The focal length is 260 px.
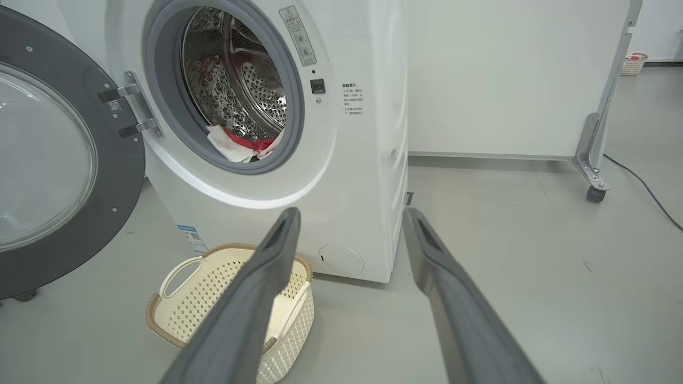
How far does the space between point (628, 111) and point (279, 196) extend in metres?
1.862

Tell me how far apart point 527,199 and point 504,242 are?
9.14 inches

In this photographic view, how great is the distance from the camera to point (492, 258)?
637mm

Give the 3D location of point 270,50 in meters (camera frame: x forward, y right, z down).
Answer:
(0.375, -0.104, -0.205)

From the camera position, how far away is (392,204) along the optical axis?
58.2cm

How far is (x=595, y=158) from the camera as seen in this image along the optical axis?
32.88 inches

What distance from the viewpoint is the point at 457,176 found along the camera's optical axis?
967 mm

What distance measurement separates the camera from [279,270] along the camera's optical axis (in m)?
0.077

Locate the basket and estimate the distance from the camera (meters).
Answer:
(213, 282), 0.577 meters

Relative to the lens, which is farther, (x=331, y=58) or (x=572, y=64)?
(x=572, y=64)

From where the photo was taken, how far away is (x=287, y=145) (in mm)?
461

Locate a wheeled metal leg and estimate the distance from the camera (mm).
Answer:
(586,148), 827 mm

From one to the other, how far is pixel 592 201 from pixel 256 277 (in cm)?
104.4

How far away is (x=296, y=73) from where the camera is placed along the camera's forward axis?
39.2 centimetres

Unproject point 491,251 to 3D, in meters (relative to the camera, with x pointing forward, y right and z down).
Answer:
(0.658, 0.378, 0.150)

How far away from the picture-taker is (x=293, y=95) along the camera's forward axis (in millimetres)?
407

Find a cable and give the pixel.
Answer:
(655, 199)

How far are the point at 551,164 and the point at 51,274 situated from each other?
1391 mm

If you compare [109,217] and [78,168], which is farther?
[109,217]

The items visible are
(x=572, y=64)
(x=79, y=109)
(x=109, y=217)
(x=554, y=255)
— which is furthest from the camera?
(x=572, y=64)
